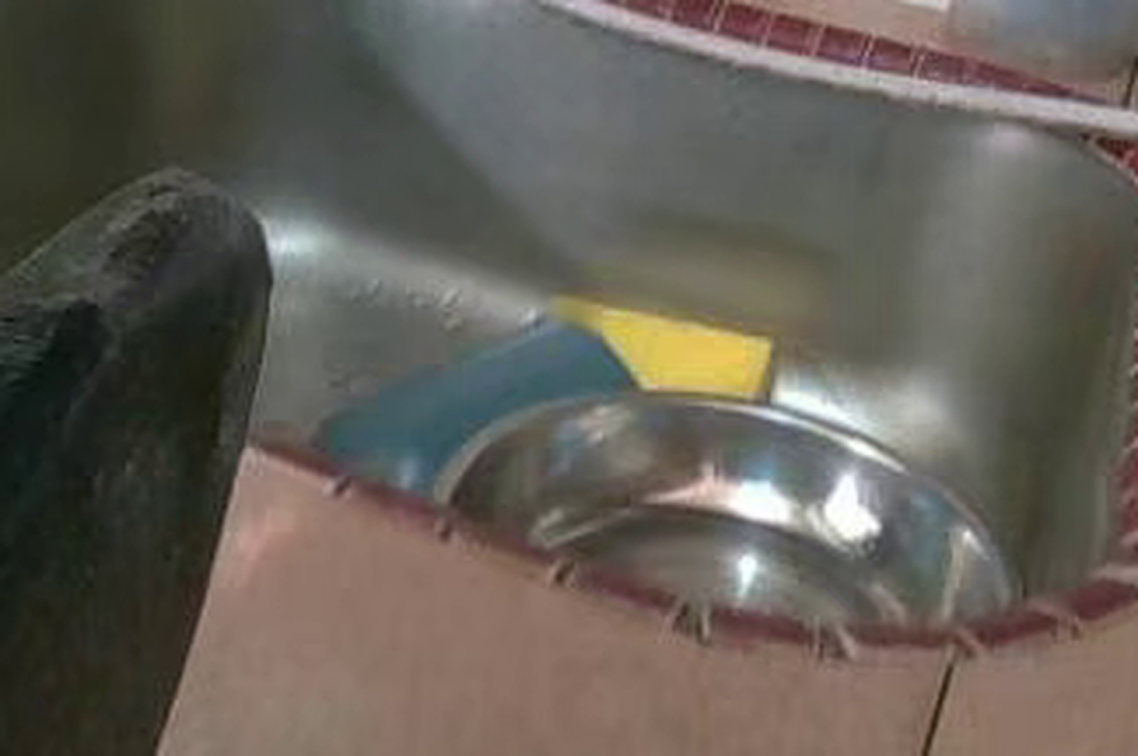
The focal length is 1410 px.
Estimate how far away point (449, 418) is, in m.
0.415
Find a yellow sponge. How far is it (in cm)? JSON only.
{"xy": [677, 355], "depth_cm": 51.7}
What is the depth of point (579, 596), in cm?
20.1
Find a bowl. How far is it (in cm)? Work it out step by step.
Pixel: (754, 509)
Opposite edges: (454, 465), (997, 547)
Apparent span = √((997 − 454)² + (547 − 465)²) = 549 px
Actual span ≈ 14.0 cm
Distance = focal length × actual span ÷ apparent span = 1410 × 14.0 ÷ 549 = 36.0 cm
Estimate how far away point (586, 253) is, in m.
0.548
